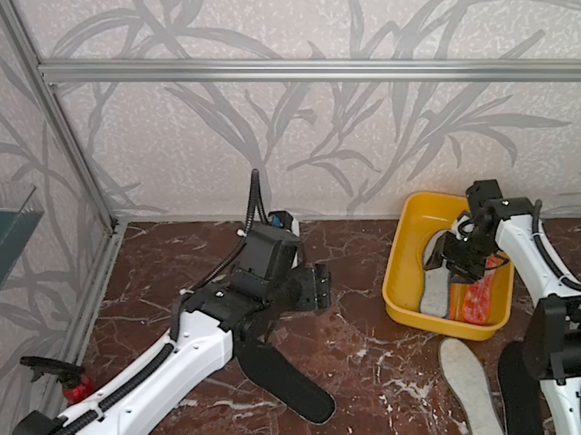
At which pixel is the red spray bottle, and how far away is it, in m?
(40, 366), 0.801 m
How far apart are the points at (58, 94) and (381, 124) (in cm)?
64.0
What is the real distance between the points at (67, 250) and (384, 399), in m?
0.743
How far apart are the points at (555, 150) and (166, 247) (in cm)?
89.9
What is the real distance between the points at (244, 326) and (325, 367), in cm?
42.9
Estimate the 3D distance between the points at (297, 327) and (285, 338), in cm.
3.7
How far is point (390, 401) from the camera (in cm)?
93.4
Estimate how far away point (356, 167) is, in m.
1.163
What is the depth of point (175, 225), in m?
1.219
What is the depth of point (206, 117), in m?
1.054
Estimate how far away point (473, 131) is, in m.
1.089
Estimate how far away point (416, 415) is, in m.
0.917
